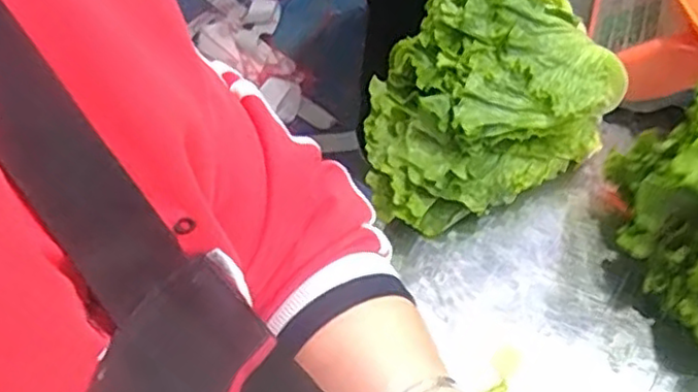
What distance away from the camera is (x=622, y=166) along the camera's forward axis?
1.772 ft

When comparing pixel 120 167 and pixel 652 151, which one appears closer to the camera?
pixel 120 167

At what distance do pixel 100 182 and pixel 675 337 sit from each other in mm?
446

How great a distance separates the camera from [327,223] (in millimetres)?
367

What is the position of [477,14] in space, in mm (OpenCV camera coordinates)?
(106, -148, 576)

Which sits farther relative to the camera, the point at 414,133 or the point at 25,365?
the point at 414,133

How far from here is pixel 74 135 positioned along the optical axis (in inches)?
8.48

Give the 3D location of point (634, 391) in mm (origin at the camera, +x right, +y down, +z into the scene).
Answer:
(209, 143, 485)

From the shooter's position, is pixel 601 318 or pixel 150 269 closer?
pixel 150 269

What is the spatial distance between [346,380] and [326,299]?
0.041 m

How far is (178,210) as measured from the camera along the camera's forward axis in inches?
9.03

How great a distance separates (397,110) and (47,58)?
1.330 ft

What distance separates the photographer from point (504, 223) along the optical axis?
590 millimetres

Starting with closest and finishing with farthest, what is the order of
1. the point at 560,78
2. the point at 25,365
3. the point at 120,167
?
the point at 25,365 < the point at 120,167 < the point at 560,78

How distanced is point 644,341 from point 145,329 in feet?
1.344

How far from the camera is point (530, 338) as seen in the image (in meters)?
0.517

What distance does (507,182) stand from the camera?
580 millimetres

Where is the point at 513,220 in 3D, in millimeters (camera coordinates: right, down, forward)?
(143, 21, 593)

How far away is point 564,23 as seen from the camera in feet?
1.916

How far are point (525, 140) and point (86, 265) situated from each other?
419 millimetres

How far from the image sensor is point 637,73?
640 millimetres

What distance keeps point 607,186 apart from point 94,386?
497 millimetres

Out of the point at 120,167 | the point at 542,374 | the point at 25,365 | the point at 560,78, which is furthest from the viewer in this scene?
the point at 560,78
